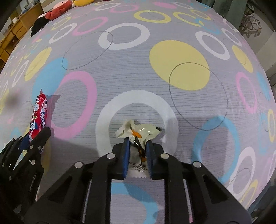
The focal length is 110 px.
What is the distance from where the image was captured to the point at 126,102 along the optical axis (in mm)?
132

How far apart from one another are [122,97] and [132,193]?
0.123 m

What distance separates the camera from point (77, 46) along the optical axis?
0.168 metres

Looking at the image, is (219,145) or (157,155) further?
(219,145)

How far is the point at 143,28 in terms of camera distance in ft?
0.592

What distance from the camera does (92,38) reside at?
6.83 inches

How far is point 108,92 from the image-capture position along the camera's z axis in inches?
5.37

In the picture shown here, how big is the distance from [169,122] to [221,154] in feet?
0.315

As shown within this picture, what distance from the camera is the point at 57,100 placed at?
0.134 meters

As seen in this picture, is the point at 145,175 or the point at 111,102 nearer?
the point at 145,175

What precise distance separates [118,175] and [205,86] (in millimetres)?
165

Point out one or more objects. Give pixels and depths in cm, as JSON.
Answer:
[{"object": "crumpled sachet", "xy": [138, 134], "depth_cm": 11.4}]

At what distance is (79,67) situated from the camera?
0.150 m

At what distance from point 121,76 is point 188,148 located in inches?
5.14

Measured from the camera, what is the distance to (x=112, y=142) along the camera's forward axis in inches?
4.66

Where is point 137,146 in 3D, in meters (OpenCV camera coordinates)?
(0.000, 0.039, 0.111)

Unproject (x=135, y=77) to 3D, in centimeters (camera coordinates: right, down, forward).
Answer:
(-0.4, -4.7, 14.2)

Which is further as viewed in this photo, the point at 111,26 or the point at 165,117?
the point at 111,26
